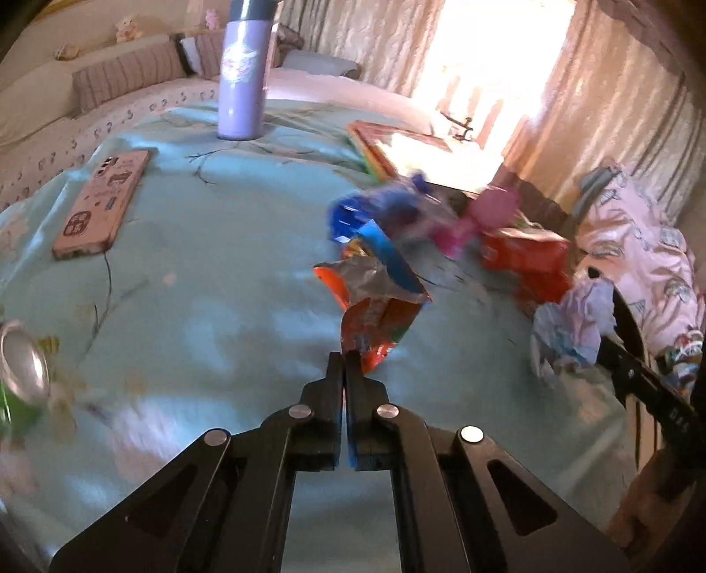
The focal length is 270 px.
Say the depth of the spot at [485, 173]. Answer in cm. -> Approximately 199.1 cm.
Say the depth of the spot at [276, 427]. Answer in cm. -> Approximately 6.9 cm.
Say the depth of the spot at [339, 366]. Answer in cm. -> Approximately 10.5 cm.
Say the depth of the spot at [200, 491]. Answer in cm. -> Approximately 4.3 cm.
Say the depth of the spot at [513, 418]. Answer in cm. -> Approximately 14.6 cm.
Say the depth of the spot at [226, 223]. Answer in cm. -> Approximately 19.6 cm.
